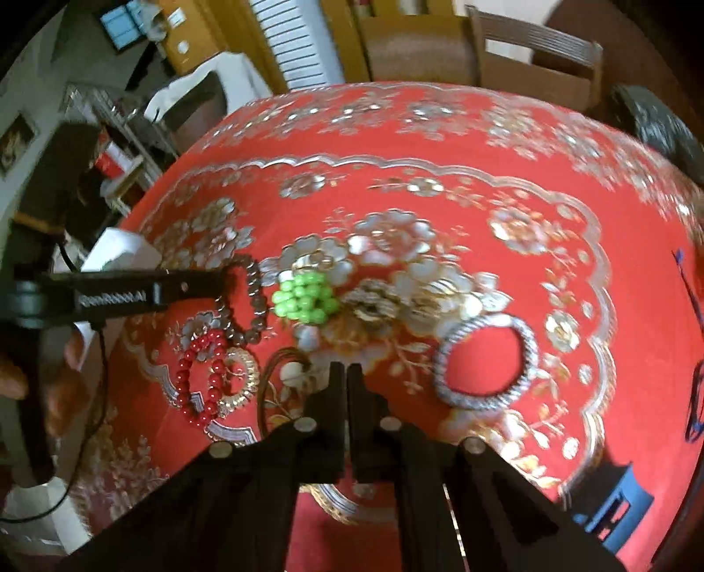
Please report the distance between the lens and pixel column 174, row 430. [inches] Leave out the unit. 6
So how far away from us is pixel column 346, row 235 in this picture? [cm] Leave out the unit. 20
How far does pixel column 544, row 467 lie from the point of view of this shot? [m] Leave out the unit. 0.09
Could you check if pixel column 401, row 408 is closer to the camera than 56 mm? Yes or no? No.
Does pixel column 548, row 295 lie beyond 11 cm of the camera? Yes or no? Yes.
